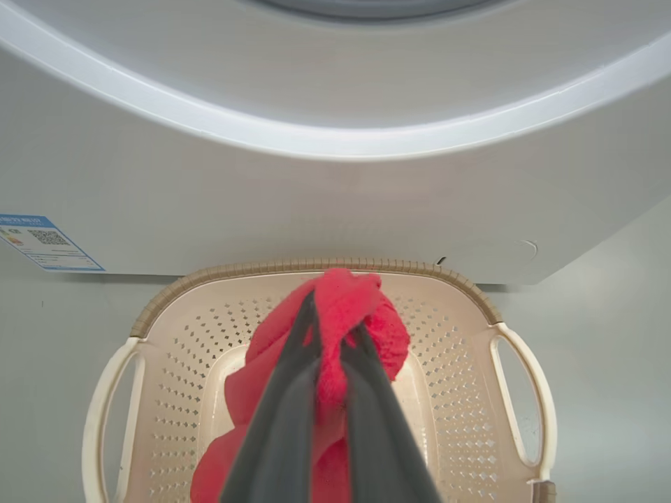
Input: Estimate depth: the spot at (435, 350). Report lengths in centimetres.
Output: About 31.9 centimetres.
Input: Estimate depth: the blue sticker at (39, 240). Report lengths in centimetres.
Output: About 30.9 centimetres.
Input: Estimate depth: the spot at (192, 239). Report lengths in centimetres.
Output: About 31.3 centimetres.
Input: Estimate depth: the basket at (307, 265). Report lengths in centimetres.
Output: About 27.5 centimetres.
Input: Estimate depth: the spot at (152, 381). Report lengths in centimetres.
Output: About 25.2 centimetres.
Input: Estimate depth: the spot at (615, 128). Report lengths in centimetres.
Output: About 21.4 centimetres.
